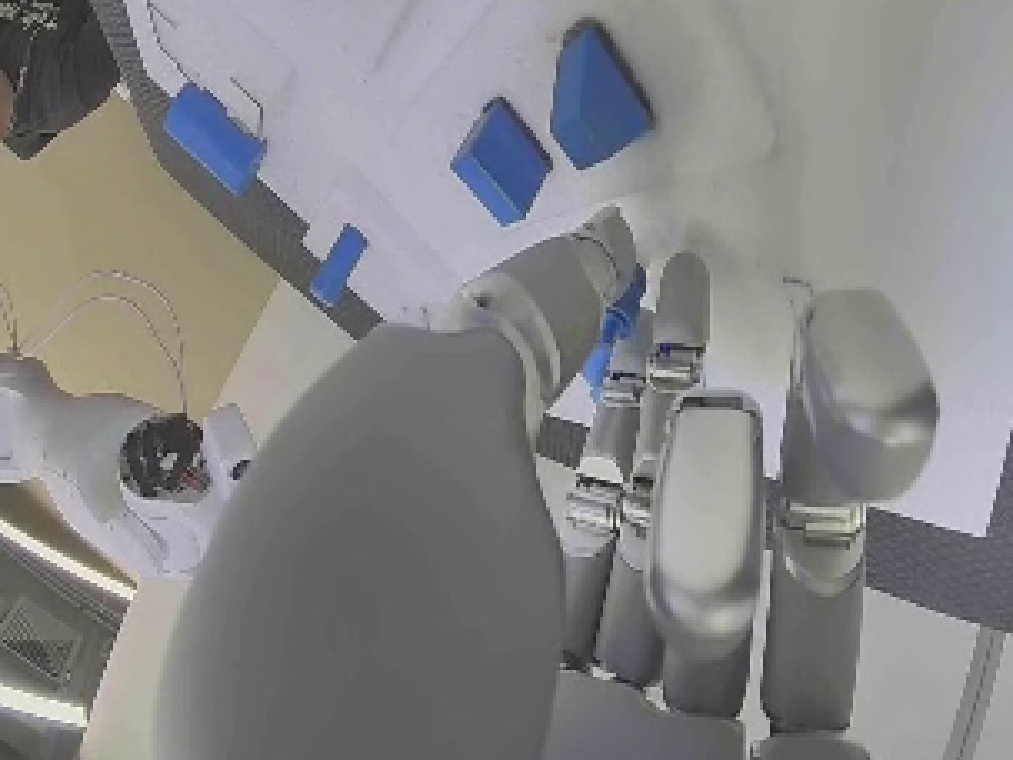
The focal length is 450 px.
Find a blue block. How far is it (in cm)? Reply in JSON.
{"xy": [598, 111], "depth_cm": 7.9}
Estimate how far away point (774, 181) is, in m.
0.088
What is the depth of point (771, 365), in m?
0.139
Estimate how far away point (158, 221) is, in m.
1.145
